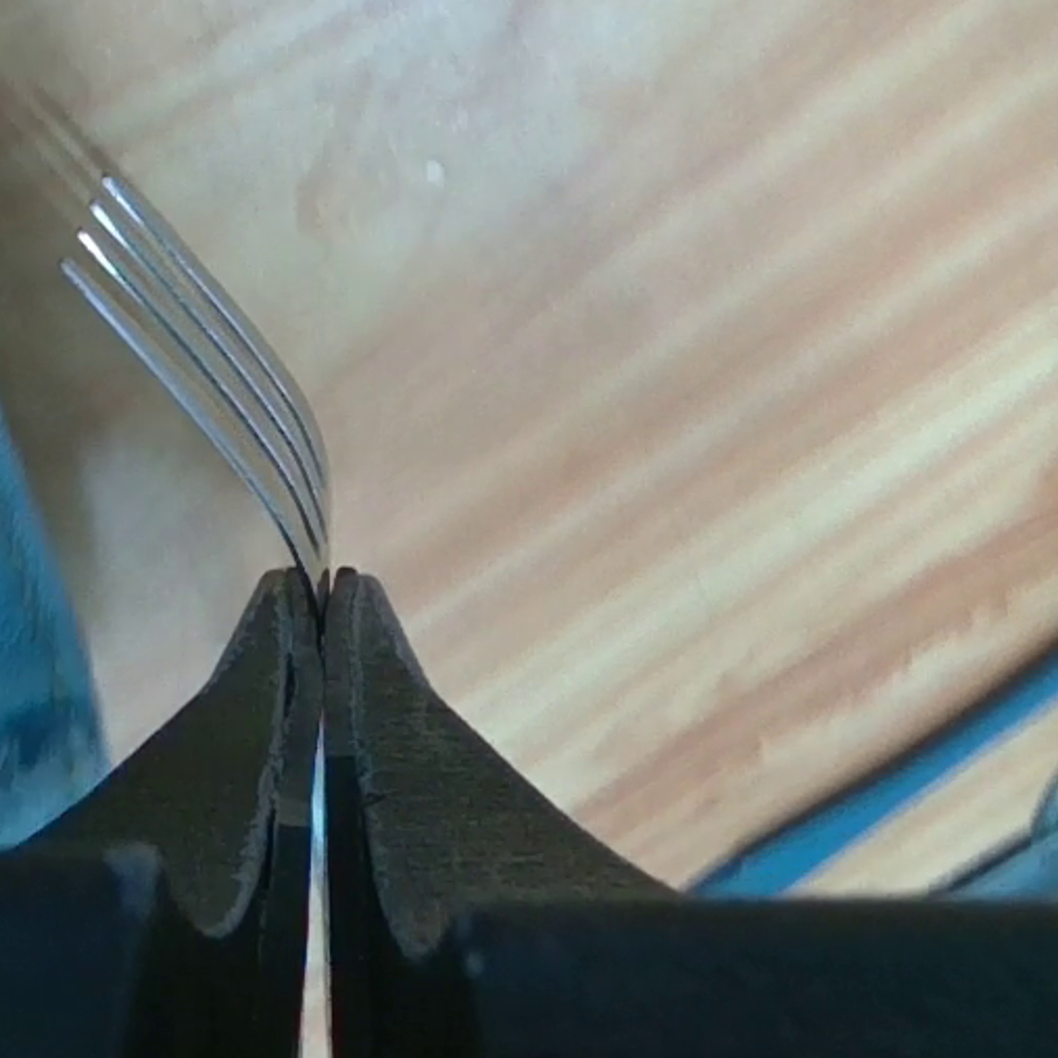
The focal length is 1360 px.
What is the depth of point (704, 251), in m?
0.161
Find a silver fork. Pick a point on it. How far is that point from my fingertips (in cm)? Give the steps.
Where the fingertips would meet: pixel (323, 614), depth ≈ 14.9 cm
Silver fork: pixel (138, 274), depth ≈ 14.6 cm
Ahead = object depth − fingertip depth = 14.6 − 14.9 = -0.3 cm
Right of the fingertips ≈ -2.0 cm
Down from the fingertips ≈ -3.7 cm
Straight-line distance = √(ahead² + right² + down²) = √((-0.3)² + (-2.0)² + (-3.7)²) = 4.2 cm
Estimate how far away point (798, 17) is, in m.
0.148
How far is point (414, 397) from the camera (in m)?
0.162
